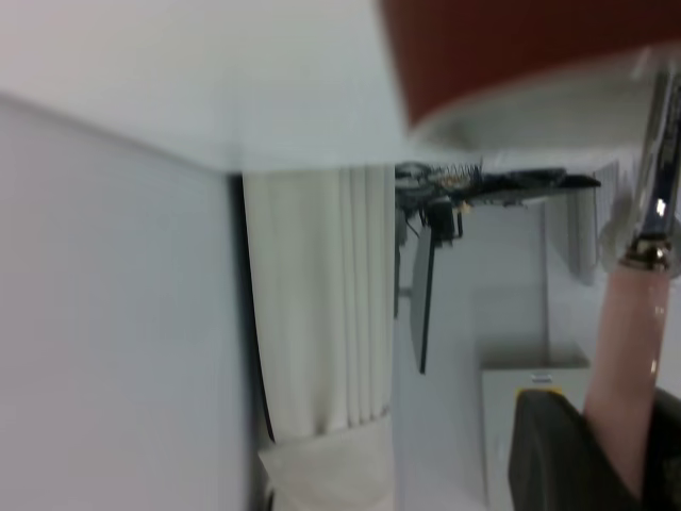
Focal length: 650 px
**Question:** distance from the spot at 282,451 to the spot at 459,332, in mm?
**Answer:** 2777 millimetres

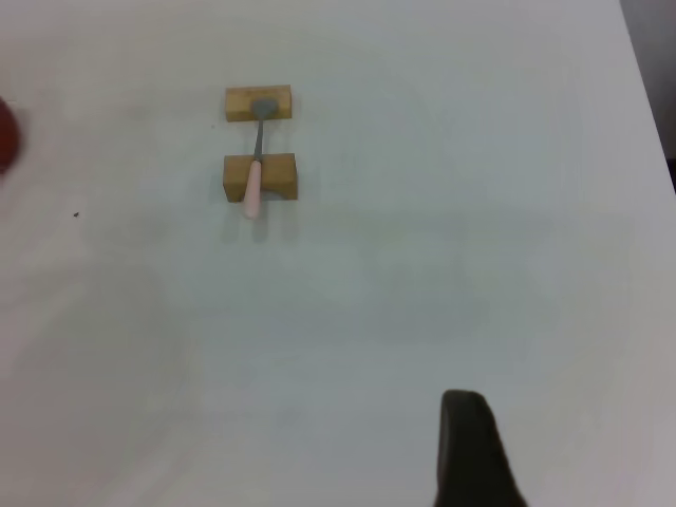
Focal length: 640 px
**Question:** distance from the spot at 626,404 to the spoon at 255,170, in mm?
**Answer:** 337 millimetres

